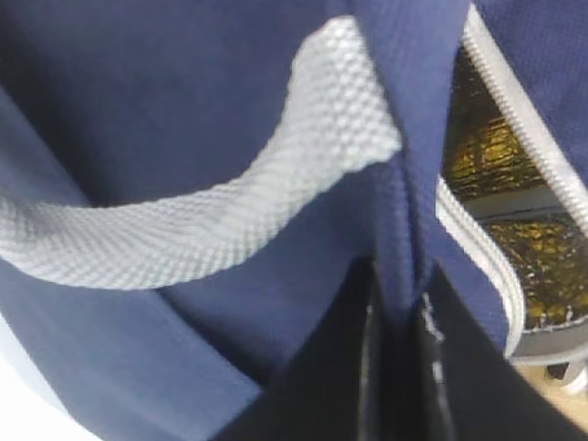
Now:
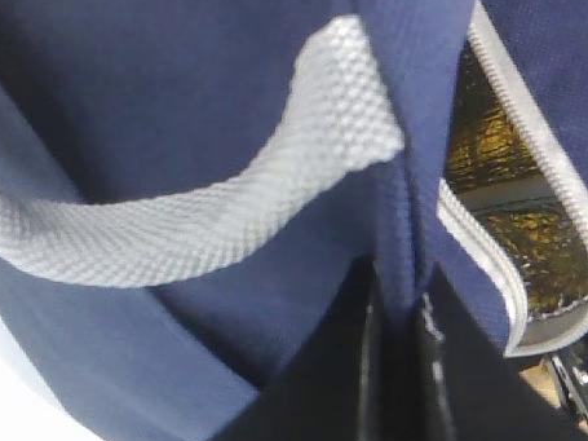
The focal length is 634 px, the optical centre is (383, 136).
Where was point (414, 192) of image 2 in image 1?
[412, 192]
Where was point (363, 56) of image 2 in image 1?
[359, 57]
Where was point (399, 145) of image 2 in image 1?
[397, 146]
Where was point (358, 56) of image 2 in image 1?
[354, 57]
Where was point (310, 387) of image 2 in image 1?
on the gripper
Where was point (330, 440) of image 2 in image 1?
on the gripper
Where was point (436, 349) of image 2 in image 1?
on the gripper
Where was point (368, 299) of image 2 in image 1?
on the gripper
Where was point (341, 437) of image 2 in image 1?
on the gripper
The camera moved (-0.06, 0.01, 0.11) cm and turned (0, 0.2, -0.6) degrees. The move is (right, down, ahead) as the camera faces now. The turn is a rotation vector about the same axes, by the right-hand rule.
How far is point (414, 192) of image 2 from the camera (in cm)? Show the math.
In image 1: (412, 192)
Lens distortion: small
Corrected for the turn = (412, 192) rotated by (0, -0.2, 0.6) degrees = (409, 192)
Shift in x = 409 - 414 = -5 px, too small to triangulate
Estimated depth ≈ 9.0 cm
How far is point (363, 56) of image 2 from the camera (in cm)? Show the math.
In image 1: (359, 57)
Lens distortion: small
Corrected for the turn = (359, 57) rotated by (0, -0.2, 0.6) degrees = (358, 57)
Shift in x = 358 - 363 = -5 px, too small to triangulate
Estimated depth ≈ 8.6 cm
